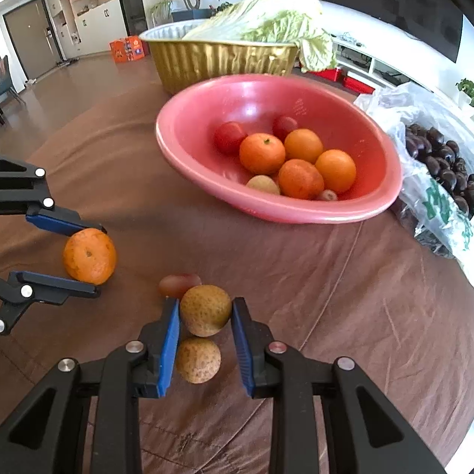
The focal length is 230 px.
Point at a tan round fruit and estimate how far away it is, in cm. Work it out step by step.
Pixel: (204, 310)
Opposite edges: (205, 284), (205, 336)
Size in pixels = 336 - 284 = 52 px
True size ≈ 2.7 cm
Distance = focal length * true size / size in pixels = 230 * 2.7 / 52 = 11.9 cm
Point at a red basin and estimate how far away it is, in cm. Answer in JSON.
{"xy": [252, 101], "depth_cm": 20.4}
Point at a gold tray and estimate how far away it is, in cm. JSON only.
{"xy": [184, 63], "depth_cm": 21.4}
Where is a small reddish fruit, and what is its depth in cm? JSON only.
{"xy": [230, 135], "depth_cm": 18.8}
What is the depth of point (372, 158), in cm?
14.2
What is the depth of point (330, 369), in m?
0.068
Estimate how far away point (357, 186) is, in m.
0.149
